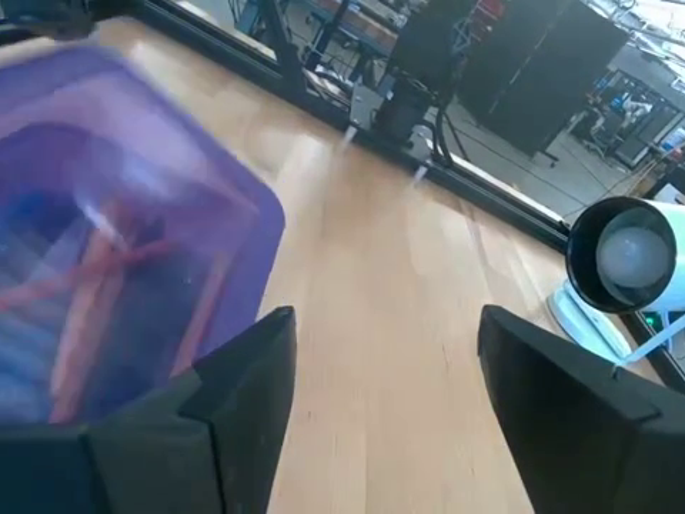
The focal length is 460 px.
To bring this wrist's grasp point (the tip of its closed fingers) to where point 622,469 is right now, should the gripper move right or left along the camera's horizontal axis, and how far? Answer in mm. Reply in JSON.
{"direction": "right", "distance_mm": 25}

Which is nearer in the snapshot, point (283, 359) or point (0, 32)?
point (283, 359)

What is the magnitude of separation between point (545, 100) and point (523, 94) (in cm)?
18.1

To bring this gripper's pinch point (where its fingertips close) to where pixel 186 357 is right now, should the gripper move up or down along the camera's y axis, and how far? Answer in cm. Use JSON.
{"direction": "down", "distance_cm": 2.8}

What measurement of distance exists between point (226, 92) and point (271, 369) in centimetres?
49.9

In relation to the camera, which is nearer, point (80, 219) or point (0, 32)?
point (80, 219)

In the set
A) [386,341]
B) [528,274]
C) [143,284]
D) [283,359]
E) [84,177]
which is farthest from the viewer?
[528,274]

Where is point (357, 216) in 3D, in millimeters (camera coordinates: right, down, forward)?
(15, -40, 449)

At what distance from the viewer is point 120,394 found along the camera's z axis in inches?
7.31

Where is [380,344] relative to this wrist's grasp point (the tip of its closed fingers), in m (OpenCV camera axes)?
(0.014, 0.041, 0.207)

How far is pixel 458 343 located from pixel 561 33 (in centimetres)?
369.8

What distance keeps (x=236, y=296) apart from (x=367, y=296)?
0.116 metres

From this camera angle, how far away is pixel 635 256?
43.5cm

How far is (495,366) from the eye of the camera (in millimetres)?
99

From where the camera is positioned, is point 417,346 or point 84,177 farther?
point 417,346

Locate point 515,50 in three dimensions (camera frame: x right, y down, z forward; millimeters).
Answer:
(1299, -1543, 3410)

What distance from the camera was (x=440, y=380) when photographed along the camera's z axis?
32.0 centimetres

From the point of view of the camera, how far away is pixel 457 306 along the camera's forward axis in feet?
1.359

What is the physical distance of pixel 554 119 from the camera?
3.591 metres

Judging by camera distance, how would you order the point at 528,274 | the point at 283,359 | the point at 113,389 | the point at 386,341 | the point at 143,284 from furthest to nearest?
the point at 528,274 → the point at 386,341 → the point at 143,284 → the point at 113,389 → the point at 283,359

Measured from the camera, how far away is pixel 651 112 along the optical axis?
3.387 meters

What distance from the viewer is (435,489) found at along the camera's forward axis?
0.808 feet

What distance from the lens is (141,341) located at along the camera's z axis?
211mm

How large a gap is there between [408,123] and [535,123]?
136.65 inches

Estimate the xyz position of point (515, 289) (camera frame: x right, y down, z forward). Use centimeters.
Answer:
(19.4, 3.6, 51.1)

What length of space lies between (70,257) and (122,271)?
24mm

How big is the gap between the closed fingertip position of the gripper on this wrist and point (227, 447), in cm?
5.5
